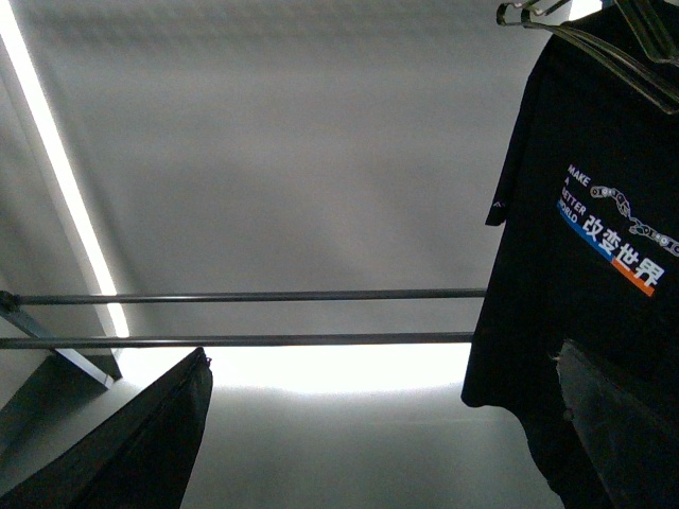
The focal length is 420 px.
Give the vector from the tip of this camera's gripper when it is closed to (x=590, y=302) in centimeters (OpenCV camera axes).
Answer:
(36.0, 4.0, 51.6)

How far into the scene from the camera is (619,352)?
566mm

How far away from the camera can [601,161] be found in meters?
0.562

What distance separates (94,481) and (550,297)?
76.3cm

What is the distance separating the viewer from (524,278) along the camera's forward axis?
2.449 feet

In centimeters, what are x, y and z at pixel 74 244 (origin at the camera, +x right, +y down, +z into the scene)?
(-92.2, -5.5, 145.8)

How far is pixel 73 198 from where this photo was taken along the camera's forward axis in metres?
1.405

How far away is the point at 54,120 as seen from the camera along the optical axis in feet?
4.274

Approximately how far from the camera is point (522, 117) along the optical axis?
64.4 cm

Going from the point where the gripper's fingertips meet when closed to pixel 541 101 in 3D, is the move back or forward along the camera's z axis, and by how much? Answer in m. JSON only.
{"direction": "forward", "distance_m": 0.523}

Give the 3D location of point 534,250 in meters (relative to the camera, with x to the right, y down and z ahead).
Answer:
(0.329, -0.016, 0.714)

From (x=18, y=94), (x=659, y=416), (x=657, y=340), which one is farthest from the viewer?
(x=18, y=94)

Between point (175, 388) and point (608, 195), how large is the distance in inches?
24.43

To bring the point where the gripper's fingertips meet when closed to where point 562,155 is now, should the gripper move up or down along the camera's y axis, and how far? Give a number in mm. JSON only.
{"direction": "up", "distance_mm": 179}

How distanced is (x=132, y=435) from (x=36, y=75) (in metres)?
1.538

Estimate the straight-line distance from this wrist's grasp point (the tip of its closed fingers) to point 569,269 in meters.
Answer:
0.652

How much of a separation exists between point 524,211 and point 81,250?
1455 mm

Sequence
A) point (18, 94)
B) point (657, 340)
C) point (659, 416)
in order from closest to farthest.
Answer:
point (659, 416) → point (657, 340) → point (18, 94)

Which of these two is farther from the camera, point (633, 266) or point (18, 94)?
point (18, 94)

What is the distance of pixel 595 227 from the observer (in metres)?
0.584

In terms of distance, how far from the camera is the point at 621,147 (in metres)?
0.528

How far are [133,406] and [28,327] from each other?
1.509m

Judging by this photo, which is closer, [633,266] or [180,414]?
[180,414]

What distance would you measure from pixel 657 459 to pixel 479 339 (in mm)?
825

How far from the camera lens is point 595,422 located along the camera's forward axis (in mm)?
86

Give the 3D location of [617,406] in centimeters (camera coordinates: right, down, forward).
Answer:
(5.3, 2.8, 8.0)

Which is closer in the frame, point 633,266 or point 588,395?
point 588,395
